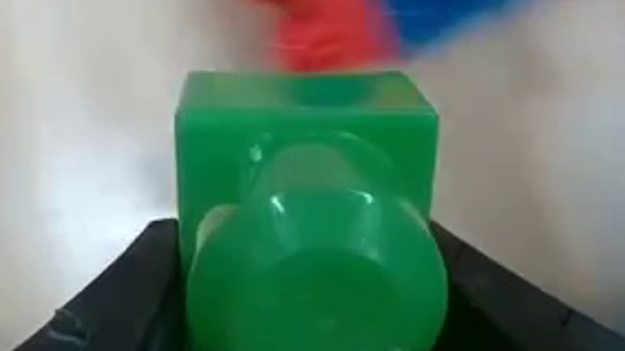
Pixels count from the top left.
which farther the green block at (308, 274) vs point (623, 137) = point (623, 137)
camera-to-point (43, 98) distance = 10.5 in
Euclidean distance point (43, 98) to the green block at (308, 274) = 8.9 in
